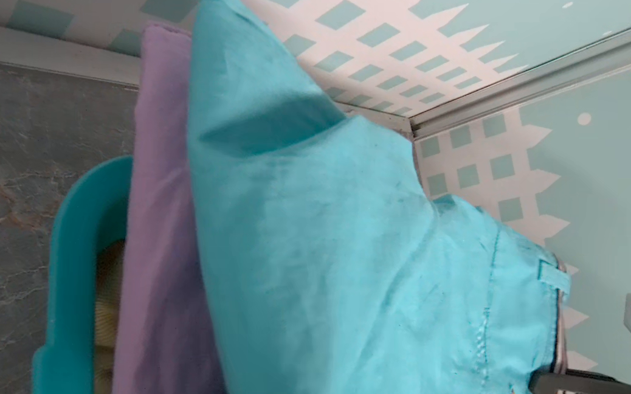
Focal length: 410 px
The photo places pixel (520, 200) at a depth of 61.9 cm.
Relative to the camera, pixel (417, 96) sits at a depth of 58.9 cm.
The depth of pixel (612, 113) is 55.7 cm.
The distance between the lens and pixel (84, 44) is 27.4 cm.
